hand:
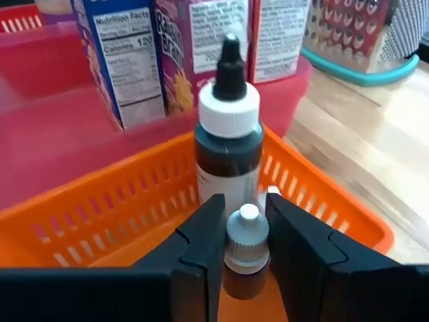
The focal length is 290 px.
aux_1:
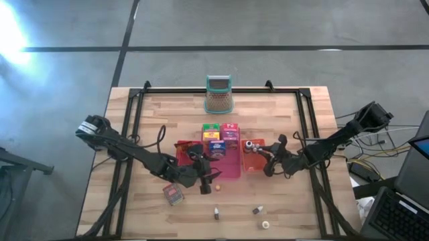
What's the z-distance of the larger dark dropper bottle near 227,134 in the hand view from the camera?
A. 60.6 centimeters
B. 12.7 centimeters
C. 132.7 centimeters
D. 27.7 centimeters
B. 12.7 centimeters
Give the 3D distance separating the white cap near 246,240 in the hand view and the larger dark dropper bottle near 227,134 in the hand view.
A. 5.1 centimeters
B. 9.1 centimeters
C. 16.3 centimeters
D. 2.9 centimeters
A. 5.1 centimeters
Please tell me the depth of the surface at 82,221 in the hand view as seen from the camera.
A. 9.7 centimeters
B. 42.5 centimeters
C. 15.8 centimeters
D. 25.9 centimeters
C. 15.8 centimeters
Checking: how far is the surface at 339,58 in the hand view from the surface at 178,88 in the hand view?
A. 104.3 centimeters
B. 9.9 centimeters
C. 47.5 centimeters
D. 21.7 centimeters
D. 21.7 centimeters
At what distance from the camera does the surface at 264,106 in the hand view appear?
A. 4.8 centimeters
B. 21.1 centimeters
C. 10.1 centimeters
B. 21.1 centimeters
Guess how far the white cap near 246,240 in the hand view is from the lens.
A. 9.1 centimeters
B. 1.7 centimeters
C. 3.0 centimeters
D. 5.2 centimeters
A. 9.1 centimeters
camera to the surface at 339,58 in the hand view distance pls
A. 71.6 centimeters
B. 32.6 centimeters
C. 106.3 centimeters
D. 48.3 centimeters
B. 32.6 centimeters
